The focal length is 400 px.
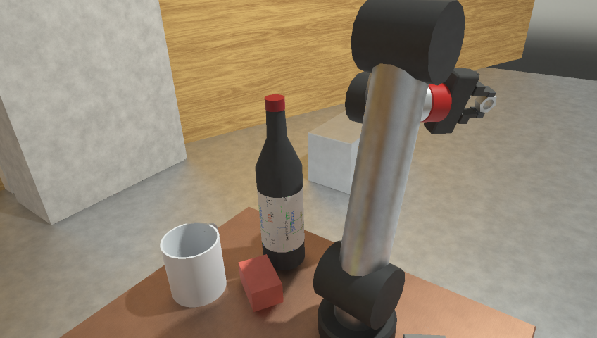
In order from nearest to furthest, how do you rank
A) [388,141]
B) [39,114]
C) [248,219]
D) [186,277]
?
[388,141], [186,277], [248,219], [39,114]

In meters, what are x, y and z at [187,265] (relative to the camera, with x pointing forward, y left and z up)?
(0.598, 0.164, -0.142)

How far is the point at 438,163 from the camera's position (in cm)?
242.0

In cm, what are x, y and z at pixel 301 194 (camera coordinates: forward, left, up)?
(66.2, -0.5, -4.2)

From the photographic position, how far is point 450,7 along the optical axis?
40.0 cm

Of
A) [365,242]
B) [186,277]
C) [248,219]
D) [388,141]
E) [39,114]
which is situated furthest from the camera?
[39,114]

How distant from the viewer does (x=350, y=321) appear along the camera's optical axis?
54.5 cm

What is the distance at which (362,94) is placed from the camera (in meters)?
0.633

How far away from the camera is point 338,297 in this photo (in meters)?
0.523

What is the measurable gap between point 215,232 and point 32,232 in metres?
1.718

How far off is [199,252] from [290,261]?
15.7 cm

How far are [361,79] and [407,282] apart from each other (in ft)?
1.119

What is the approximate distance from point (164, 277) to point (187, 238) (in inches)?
3.47

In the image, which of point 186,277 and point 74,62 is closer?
point 186,277

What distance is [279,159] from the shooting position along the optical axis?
0.616 meters

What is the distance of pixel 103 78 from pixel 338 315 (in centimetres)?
187.3

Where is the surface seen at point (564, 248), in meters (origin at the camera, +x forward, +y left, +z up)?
(1.720, -1.129, -0.336)

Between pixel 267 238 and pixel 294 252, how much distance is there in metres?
0.054

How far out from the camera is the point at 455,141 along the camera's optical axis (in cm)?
268.0

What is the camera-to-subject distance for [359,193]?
1.598 feet

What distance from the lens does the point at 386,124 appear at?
449mm

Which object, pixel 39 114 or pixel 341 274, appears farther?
pixel 39 114
